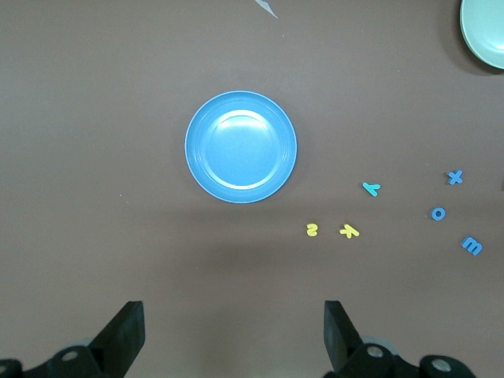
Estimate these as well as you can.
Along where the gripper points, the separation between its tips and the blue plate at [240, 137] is 0.40 metres.
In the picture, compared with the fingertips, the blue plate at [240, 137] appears higher.
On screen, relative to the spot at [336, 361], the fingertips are higher.
